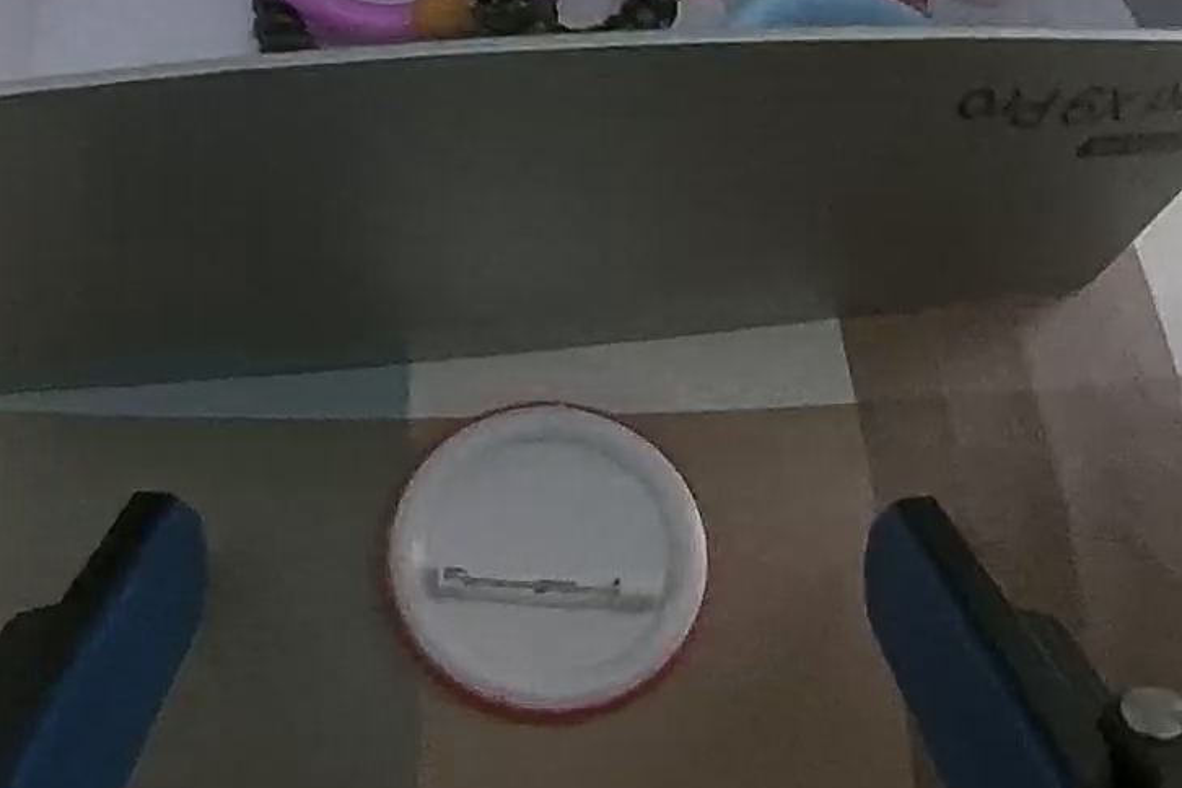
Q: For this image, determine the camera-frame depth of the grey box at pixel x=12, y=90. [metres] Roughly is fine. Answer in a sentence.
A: Looking through the camera, the grey box at pixel x=12, y=90 is about 0.08 m away.
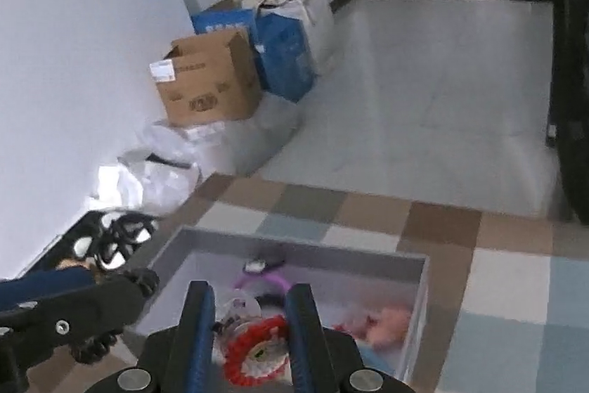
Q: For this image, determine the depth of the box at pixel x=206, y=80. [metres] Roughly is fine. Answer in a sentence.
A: Looking through the camera, the box at pixel x=206, y=80 is about 1.17 m away.
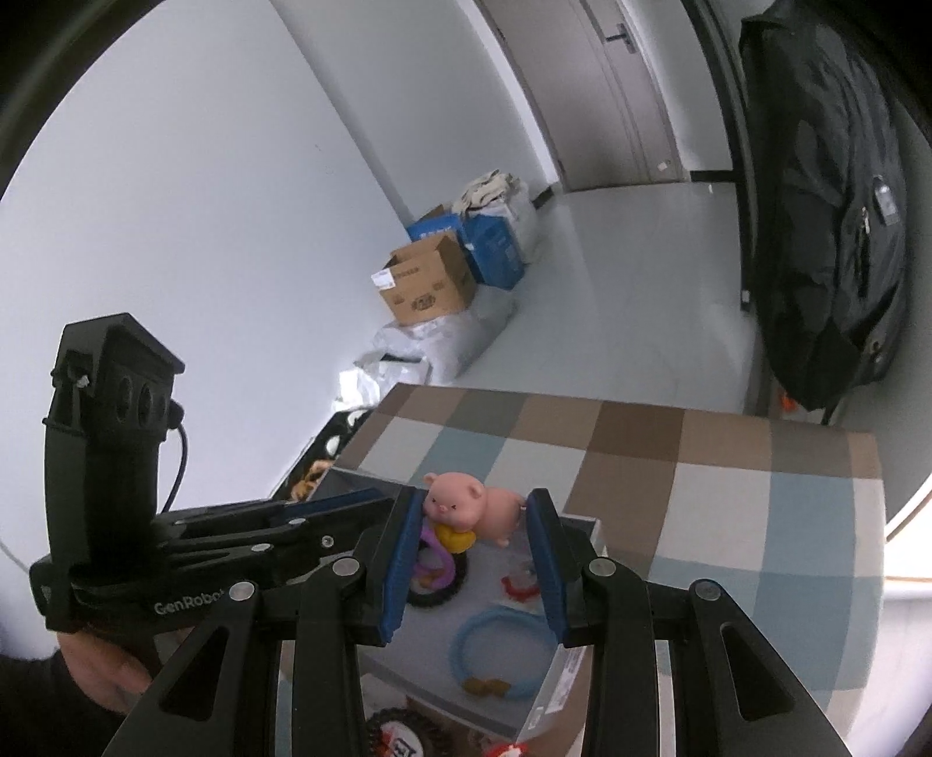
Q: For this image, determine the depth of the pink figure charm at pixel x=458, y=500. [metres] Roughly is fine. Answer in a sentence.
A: Looking through the camera, the pink figure charm at pixel x=458, y=500 is about 0.11 m away.
